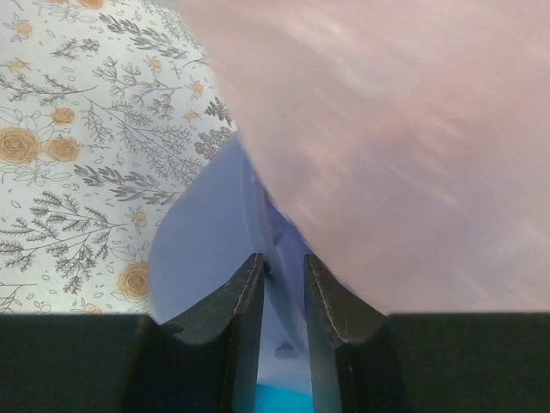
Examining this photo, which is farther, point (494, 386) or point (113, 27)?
point (113, 27)

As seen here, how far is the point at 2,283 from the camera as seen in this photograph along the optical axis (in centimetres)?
34.4

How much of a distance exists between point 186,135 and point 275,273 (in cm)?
36.1

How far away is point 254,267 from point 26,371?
0.097 metres

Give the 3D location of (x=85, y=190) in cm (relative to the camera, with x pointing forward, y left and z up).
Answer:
(39.8, 20.0, 1.7)

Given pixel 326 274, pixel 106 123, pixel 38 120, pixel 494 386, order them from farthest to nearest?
pixel 106 123 > pixel 38 120 > pixel 326 274 > pixel 494 386

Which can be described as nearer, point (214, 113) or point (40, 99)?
point (40, 99)

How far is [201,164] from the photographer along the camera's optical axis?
470 mm

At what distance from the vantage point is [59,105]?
0.410 meters

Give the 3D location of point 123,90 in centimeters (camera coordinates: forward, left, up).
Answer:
(44.8, 18.1, 13.8)

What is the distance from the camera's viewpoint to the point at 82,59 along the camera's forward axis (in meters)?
0.435

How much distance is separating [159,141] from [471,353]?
1.503 feet

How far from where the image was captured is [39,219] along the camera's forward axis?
1.219 feet

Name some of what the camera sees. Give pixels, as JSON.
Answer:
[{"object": "pink bag", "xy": [458, 146]}]

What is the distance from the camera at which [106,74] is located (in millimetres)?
444

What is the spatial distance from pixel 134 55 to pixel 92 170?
163mm

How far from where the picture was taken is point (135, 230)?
41.2 cm

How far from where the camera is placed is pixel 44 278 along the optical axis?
1.181 ft
